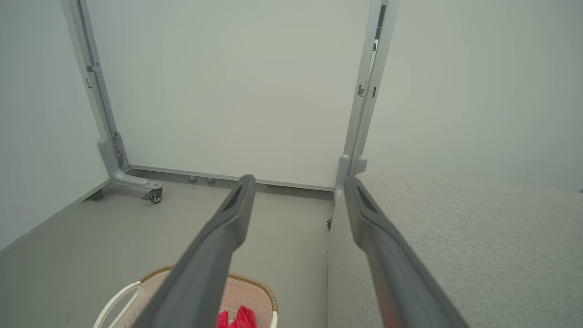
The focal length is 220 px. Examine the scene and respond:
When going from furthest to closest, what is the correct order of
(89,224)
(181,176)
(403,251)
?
(181,176) > (89,224) > (403,251)

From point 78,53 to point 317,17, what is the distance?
0.784 m

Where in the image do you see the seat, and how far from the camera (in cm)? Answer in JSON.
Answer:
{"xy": [455, 250], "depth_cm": 30.7}

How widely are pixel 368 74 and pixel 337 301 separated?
68.1cm

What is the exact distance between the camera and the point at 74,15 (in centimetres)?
67.7

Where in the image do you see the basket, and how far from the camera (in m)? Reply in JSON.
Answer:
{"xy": [252, 296], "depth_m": 0.479}

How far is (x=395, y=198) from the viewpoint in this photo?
1.415ft

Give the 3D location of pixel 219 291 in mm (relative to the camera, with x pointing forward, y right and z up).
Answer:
(71, -23, -41)

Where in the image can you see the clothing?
[239,319]

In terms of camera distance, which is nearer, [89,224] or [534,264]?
[534,264]

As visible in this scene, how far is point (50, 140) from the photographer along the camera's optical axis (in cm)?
64.3

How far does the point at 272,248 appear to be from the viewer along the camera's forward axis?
29.12 inches

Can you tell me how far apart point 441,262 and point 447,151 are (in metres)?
0.683

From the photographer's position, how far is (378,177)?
51.5cm

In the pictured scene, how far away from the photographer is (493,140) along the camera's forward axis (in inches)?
30.99

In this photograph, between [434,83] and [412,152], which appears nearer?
[434,83]

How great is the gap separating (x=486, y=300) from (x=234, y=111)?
0.829 m

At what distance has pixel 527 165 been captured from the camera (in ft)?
2.655

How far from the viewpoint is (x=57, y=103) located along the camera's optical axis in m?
0.648

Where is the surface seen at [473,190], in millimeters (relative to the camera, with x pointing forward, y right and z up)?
(449, 378, -55)
